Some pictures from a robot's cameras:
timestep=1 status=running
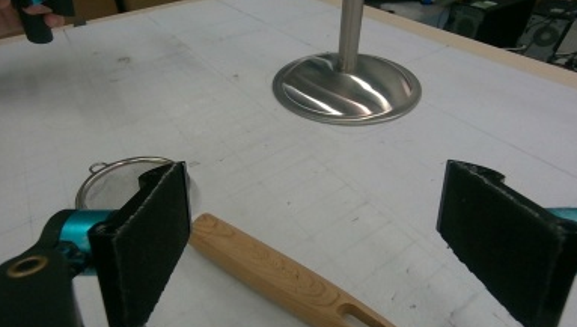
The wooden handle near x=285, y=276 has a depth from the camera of 6.3 inches.
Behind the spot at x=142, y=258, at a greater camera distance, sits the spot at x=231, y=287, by 4.2 inches.
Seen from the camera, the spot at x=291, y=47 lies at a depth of 16.3 inches.
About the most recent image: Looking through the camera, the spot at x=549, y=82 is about 13.0 inches away.
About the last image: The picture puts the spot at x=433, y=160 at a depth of 9.7 inches.
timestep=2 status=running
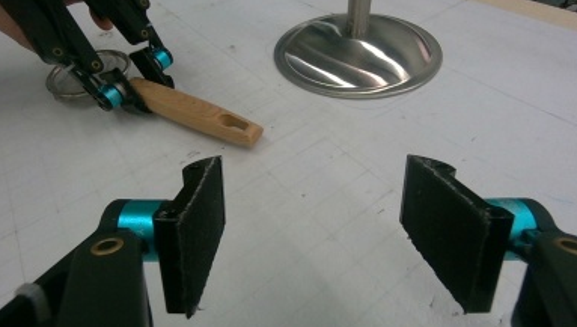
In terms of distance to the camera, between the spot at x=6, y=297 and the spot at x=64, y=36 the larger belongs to the spot at x=64, y=36.
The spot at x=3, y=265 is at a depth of 6.8 inches.
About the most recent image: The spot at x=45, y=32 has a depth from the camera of 7.6 inches.
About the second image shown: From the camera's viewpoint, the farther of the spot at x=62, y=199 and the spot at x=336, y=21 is the spot at x=336, y=21.
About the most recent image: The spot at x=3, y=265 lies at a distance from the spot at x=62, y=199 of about 1.8 inches.
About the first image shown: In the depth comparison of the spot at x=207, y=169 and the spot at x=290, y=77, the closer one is the spot at x=207, y=169.
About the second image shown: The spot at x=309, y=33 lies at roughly 12.5 inches from the camera.
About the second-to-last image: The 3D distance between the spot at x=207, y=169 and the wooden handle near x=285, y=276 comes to 4.6 inches.
